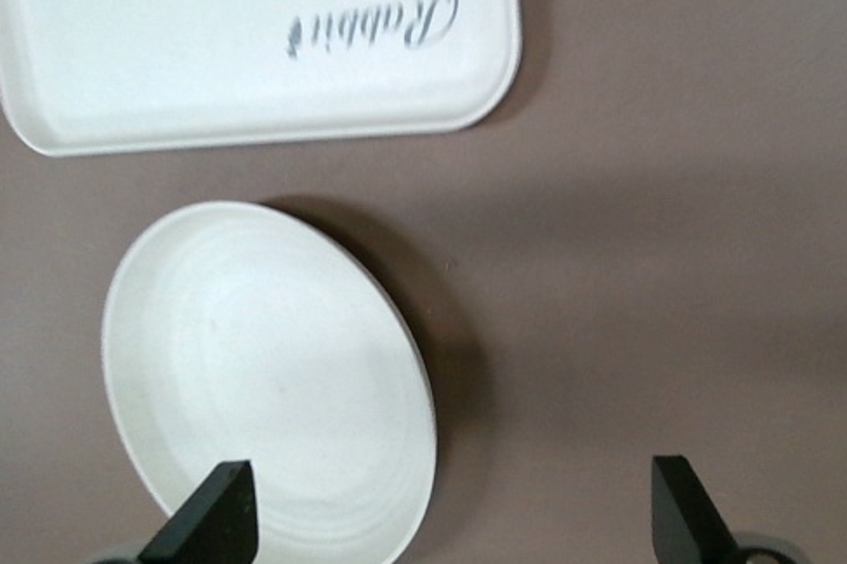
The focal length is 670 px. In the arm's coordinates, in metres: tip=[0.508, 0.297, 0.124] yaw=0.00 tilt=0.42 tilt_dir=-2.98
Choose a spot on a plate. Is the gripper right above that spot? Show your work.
Plate: pixel (254, 344)
Spot straight below the gripper: (591, 320)
Error right in the picture ≈ -0.174 m
Error up in the picture ≈ -0.032 m
Picture right, in the arm's axes = (cos(yaw), sin(yaw)) = (cos(0.00), sin(0.00)) = (1.000, 0.000)
Picture up, in the arm's axes = (-sin(yaw), cos(yaw)) = (0.000, 1.000)
Move = error right × picture right + error up × picture up = -0.174 × (1.000, 0.000) + (-0.032) × (0.000, 1.000) = (-0.174, -0.032) m
Target = tip + move = (0.508, 0.297) + (-0.174, -0.032) = (0.334, 0.265) m
Length of the move = √((-0.174)² + (-0.032)²) = 0.177 m
Lined up (within 0.02 m)? 0.177 ≥ 0.02, so no
